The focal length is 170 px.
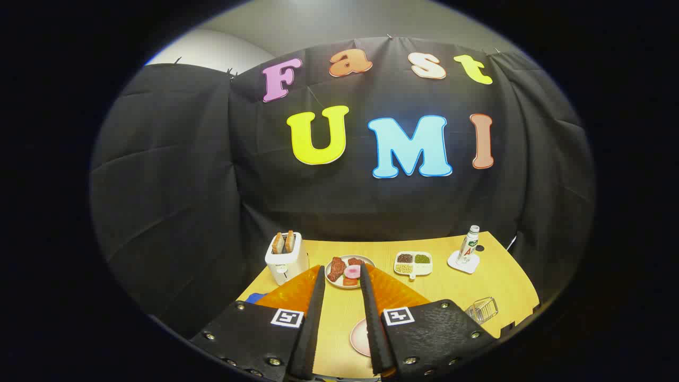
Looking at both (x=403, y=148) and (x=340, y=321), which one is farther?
(x=403, y=148)

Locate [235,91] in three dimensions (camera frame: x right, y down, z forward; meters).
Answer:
(-0.616, -0.695, 0.657)

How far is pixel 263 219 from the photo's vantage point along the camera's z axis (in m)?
0.91

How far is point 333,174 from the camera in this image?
76.8 cm

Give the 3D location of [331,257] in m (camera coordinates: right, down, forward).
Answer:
(-0.056, 0.308, 0.750)

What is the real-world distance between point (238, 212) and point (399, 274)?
0.87m

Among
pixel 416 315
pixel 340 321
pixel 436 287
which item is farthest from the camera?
pixel 436 287

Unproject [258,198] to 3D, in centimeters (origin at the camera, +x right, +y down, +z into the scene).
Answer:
(-46.6, 0.1, 87.0)

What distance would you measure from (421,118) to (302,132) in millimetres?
532

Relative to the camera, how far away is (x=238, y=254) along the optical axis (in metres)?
0.78

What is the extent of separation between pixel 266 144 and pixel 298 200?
36.1cm

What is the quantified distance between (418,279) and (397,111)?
77.7cm

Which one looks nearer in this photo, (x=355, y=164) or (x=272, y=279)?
(x=272, y=279)

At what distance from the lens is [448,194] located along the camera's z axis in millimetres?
721

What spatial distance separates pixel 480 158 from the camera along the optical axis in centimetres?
62.7

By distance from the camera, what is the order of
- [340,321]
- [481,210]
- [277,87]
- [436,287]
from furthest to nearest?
[481,210]
[277,87]
[436,287]
[340,321]

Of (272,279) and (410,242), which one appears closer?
(272,279)

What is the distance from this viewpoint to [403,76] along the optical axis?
0.55 meters

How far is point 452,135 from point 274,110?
84.1 centimetres

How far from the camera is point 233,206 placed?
802mm

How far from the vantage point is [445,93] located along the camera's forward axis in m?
0.55

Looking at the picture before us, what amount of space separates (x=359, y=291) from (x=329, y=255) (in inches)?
10.97

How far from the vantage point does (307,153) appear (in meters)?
0.75
